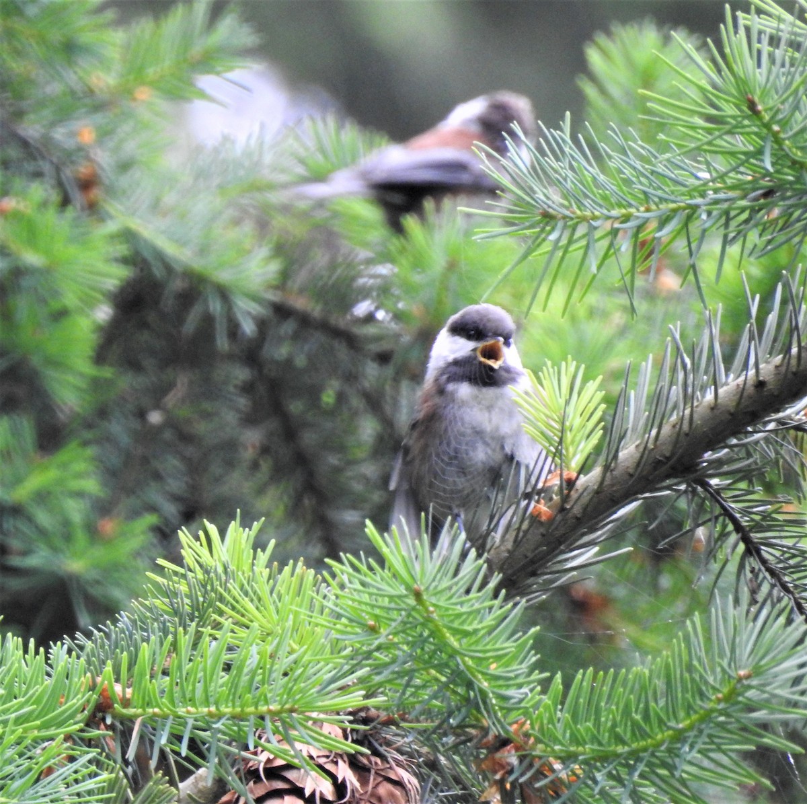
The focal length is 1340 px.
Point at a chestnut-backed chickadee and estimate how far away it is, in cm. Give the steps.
Location: (467, 432)
Opposite edges: (433, 539), (489, 304)
Size in the image = sqrt((489 - 433)^2 + (539 - 304)^2) = 242 px
Actual size: about 7.5 cm
Distance from the camera = focal length * actual size / size in the image = 1340 * 7.5 / 242 = 41.5 cm
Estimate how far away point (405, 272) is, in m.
0.416
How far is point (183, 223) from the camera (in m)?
0.418
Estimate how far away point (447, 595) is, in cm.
24.0
